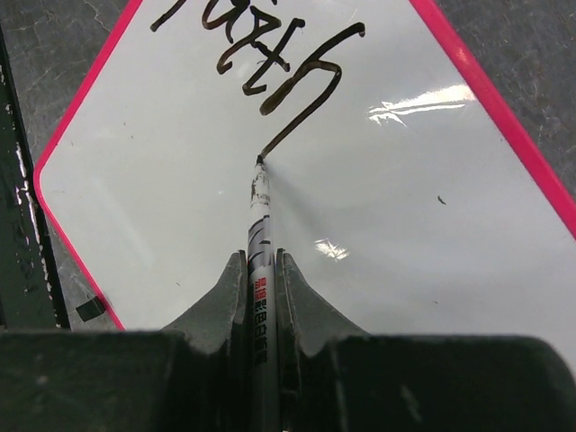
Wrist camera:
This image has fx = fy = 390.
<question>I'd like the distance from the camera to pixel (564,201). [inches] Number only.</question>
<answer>5.3</answer>
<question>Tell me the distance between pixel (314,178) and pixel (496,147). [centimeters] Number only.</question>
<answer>7.0</answer>
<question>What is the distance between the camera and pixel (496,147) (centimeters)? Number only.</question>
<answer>13.8</answer>
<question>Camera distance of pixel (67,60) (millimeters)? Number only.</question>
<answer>321</answer>
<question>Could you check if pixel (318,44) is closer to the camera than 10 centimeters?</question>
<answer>No.</answer>
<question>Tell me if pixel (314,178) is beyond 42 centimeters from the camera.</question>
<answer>No.</answer>
